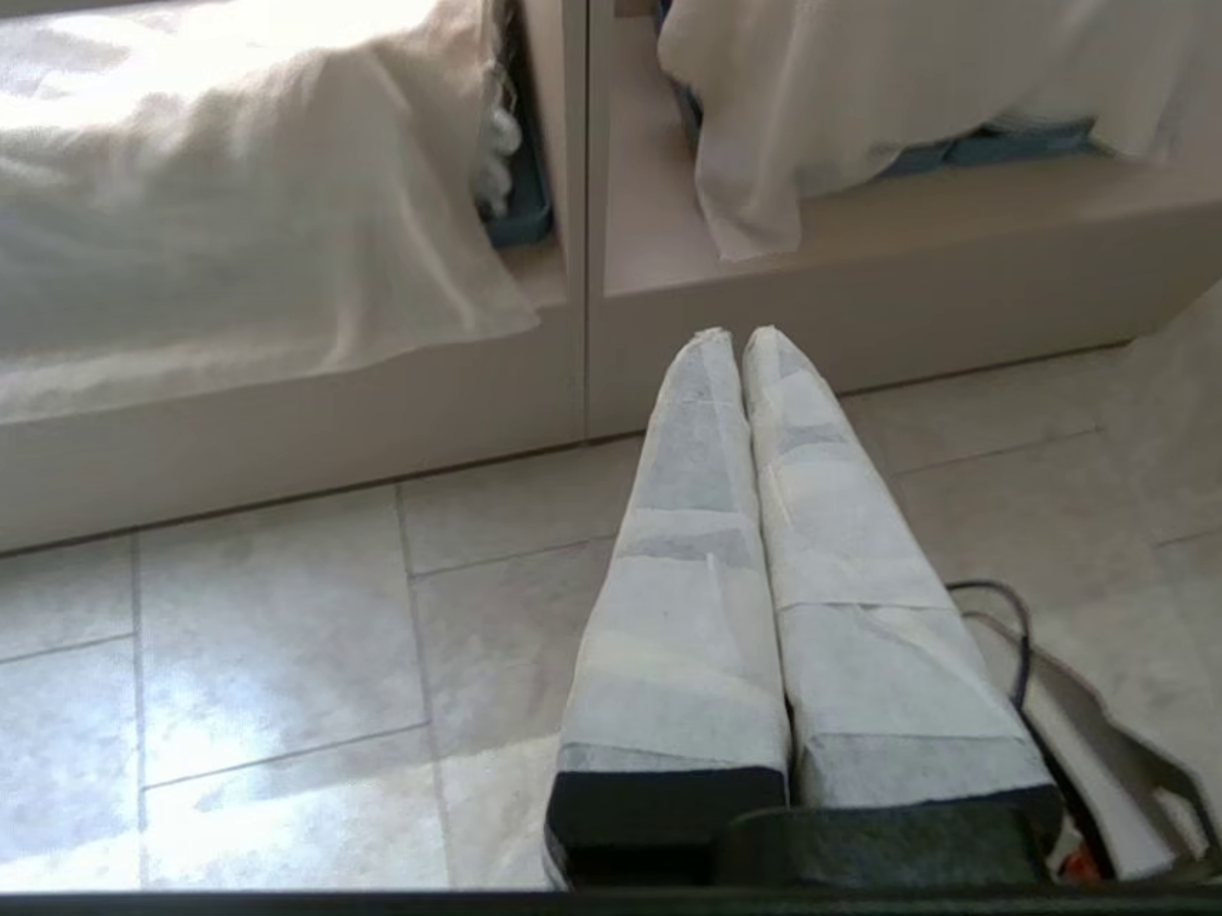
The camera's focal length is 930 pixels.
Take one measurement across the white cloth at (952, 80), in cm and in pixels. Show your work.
Real span ≈ 47.4 cm
Opposite edges: (703, 104), (1205, 56)
Span in the image = √((1205 - 703)² + (104 - 56)²) = 504 px
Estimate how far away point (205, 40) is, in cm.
72.6
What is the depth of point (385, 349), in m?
0.869
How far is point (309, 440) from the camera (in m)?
1.029
